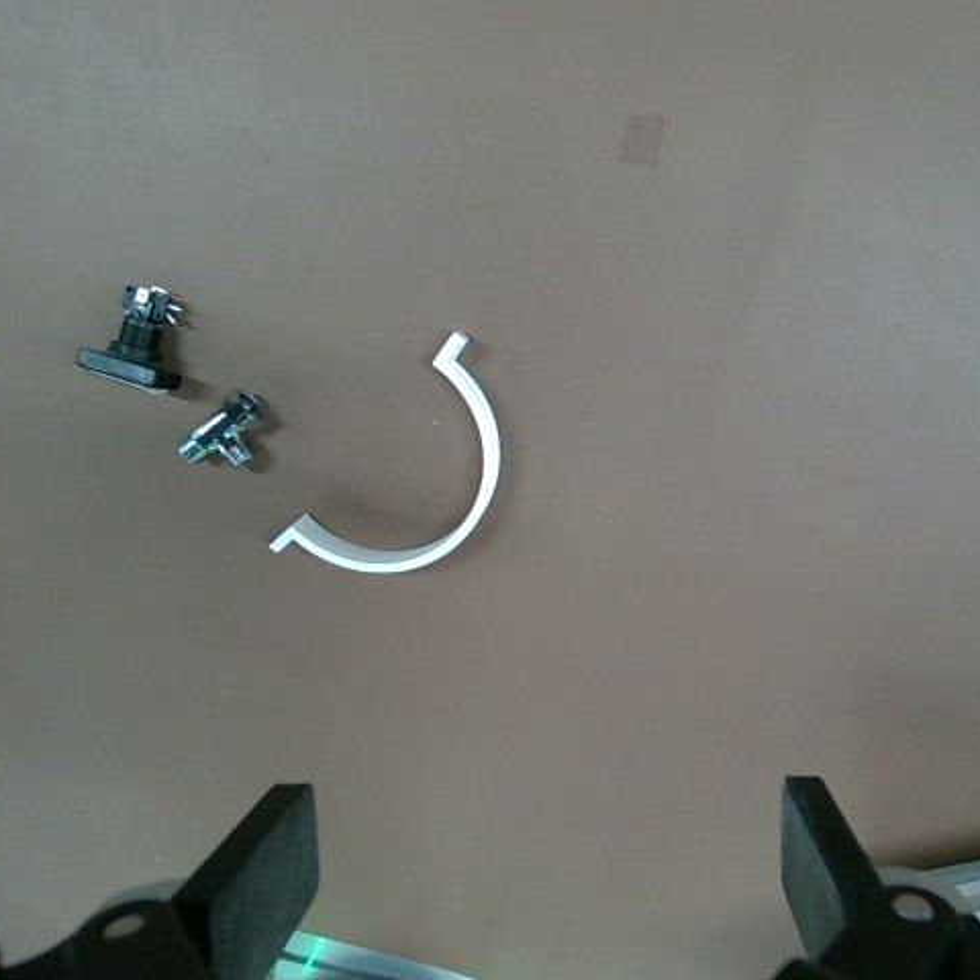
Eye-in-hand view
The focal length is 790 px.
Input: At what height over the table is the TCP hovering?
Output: The tips are 15.1 inches up.
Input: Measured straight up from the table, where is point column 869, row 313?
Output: It's 0.0 inches up.
